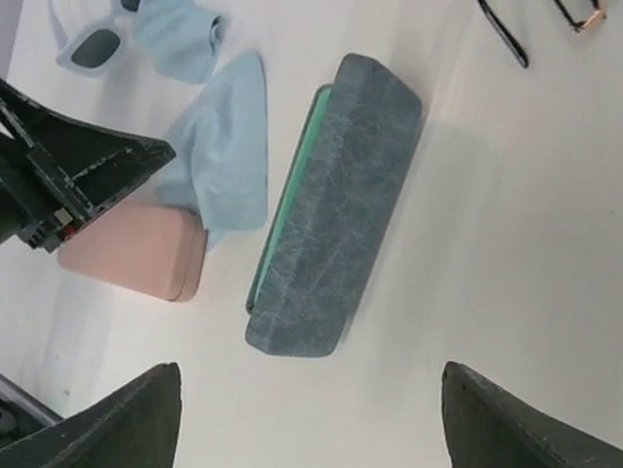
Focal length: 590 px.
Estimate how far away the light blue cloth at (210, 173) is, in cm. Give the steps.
Physical size ≈ 13.5 cm
Endpoints: (210, 82), (210, 247)
Size in the image = 247 - 82 = 165 px
Depth = focal length * physical size / size in the image = 590 * 13.5 / 165 = 48.3 cm
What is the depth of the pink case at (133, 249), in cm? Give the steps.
Physical size ≈ 6.7 cm
Endpoints: (123, 286), (146, 205)
Size in the image = sqrt((146 - 123)^2 + (286 - 205)^2) = 84 px
Depth = focal length * physical size / size in the image = 590 * 6.7 / 84 = 47.1 cm
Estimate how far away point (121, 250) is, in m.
0.477
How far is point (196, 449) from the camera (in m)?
0.448
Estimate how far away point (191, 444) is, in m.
0.451
